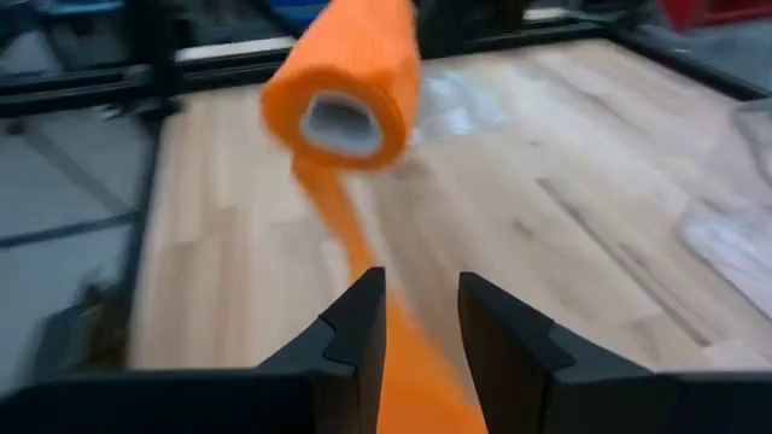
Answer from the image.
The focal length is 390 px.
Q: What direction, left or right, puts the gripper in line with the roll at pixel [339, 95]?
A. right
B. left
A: B.
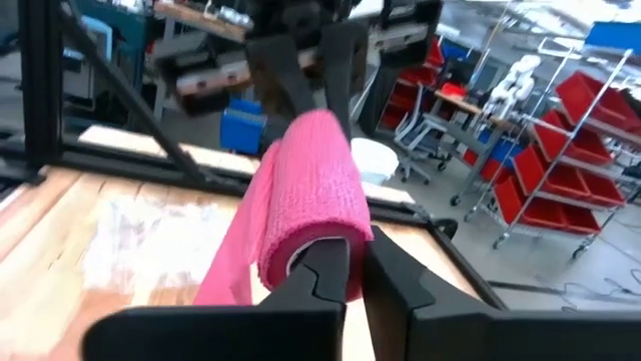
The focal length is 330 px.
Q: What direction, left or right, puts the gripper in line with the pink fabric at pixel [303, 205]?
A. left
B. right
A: A.
